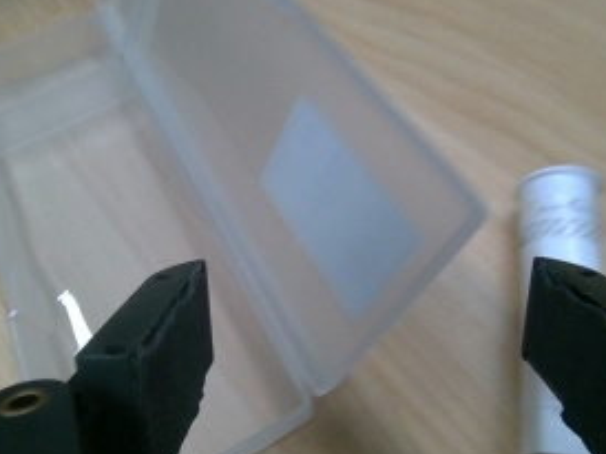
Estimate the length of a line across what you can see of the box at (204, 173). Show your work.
True span ≈ 18.1 cm
Endpoints: (15, 350), (337, 50)
Span in pixels = √((337 − 15)² + (350 − 50)²) = 440 px
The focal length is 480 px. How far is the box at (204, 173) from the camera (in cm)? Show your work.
Distance from the camera = focal length × true span ÷ span in pixels = 480 × 18.1 ÷ 440 = 19.7 cm
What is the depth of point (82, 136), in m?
0.209
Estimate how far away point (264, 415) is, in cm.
14.8
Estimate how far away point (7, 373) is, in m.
0.161
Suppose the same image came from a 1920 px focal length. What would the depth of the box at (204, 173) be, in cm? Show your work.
Distance from the camera = focal length × true span ÷ span in pixels = 1920 × 18.1 ÷ 440 = 79.0 cm
